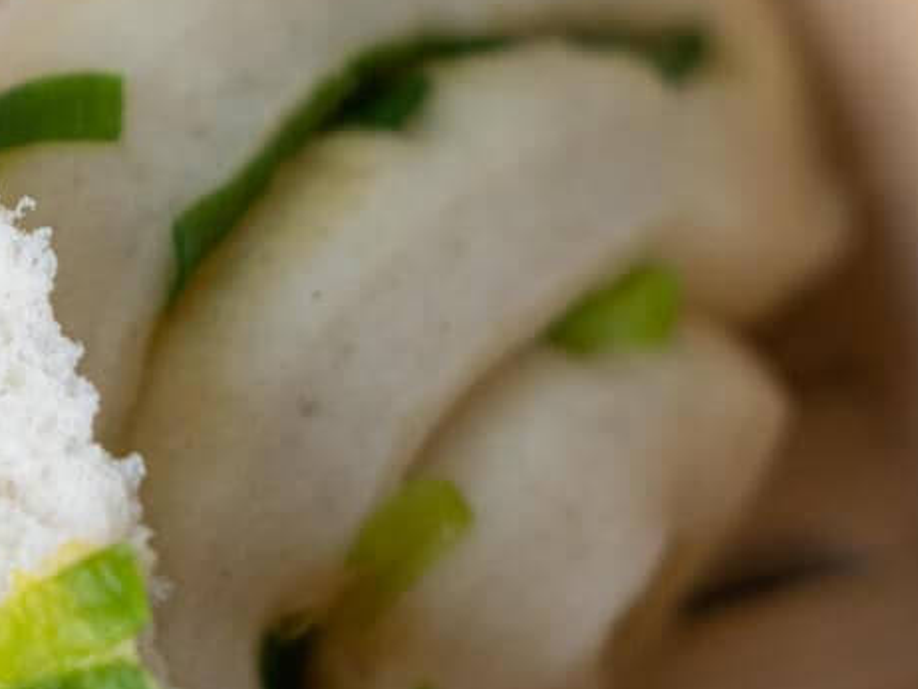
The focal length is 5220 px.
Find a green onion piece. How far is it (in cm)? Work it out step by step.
Position in the image: (396, 110)
Opposite edges: (173, 225), (700, 28)
Apparent size = sqrt((700 - 173)^2 + (225 - 28)^2) = 563 px
Physical size: about 4.0 cm
Distance from the camera = focal length * physical size / apparent size = 5220 * 4.0 / 563 = 37.1 cm
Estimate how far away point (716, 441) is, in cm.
38.1
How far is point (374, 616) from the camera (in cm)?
35.8
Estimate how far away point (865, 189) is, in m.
0.412
